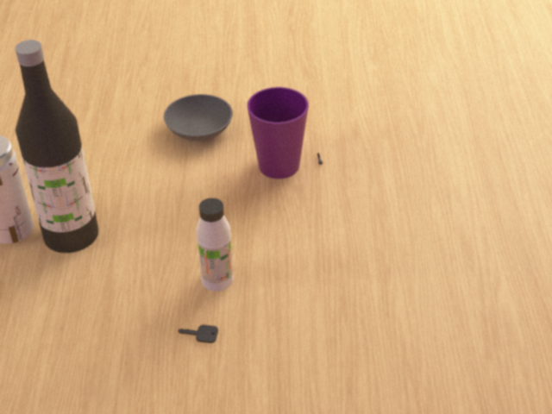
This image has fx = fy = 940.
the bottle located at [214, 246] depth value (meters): 1.16
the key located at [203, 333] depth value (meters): 1.16
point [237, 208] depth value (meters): 1.33
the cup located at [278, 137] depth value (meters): 1.31
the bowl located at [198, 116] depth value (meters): 1.48
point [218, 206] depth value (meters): 1.14
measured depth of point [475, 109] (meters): 1.48
